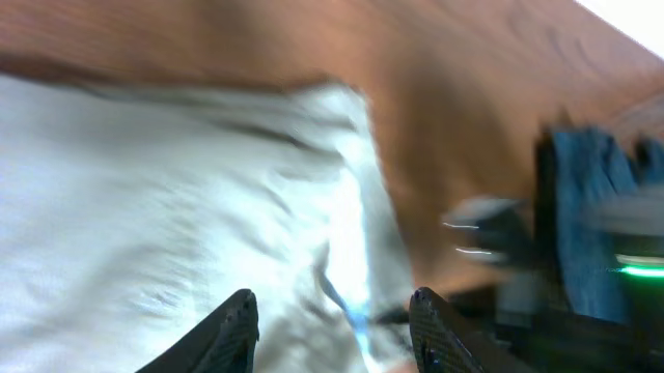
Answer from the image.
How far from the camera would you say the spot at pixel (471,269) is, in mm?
The range from the camera to the spot at pixel (471,269) is 378mm.
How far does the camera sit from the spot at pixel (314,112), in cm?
The camera sees the spot at pixel (314,112) at a depth of 29.0cm.
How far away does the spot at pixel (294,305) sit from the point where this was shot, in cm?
Along the camera's viewing axis, the spot at pixel (294,305) is 27.4cm out.
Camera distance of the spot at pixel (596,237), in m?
In this image, the depth of the spot at pixel (596,237) is roughly 0.439m.
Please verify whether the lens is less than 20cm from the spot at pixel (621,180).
no
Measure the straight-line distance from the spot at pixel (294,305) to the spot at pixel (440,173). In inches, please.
The real-world distance between the spot at pixel (294,305) and the spot at pixel (440,173) is approximately 7.9in.
